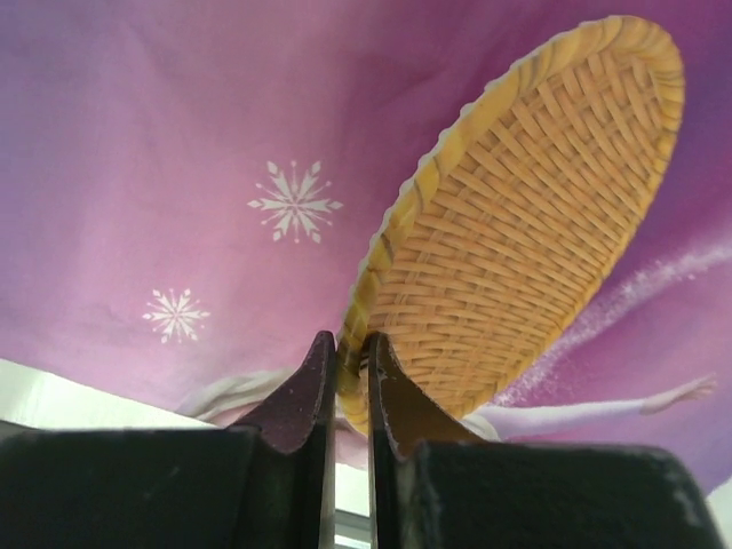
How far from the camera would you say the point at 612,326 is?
0.830ft

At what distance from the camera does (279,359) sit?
25.5 cm

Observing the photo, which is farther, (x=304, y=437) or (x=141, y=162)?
(x=141, y=162)

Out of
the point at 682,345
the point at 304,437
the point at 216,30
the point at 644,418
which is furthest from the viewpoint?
the point at 644,418

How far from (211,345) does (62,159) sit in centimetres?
11.5

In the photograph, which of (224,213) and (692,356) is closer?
(224,213)

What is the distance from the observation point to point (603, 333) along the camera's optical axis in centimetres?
25.5

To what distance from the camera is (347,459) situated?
0.293m

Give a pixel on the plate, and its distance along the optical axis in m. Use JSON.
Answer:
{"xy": [526, 219], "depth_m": 0.174}

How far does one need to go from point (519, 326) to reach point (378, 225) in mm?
83

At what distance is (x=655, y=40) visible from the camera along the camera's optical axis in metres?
0.141

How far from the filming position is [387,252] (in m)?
0.118

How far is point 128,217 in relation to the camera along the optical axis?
21.1 cm

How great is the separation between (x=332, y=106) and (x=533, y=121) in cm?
8.4

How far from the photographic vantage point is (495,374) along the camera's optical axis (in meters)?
0.226

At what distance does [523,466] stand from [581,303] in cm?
22.4

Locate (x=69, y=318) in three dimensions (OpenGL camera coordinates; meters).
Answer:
(-0.158, -0.021, -0.236)

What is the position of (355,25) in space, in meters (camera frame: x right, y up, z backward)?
(-0.004, 0.099, -0.174)
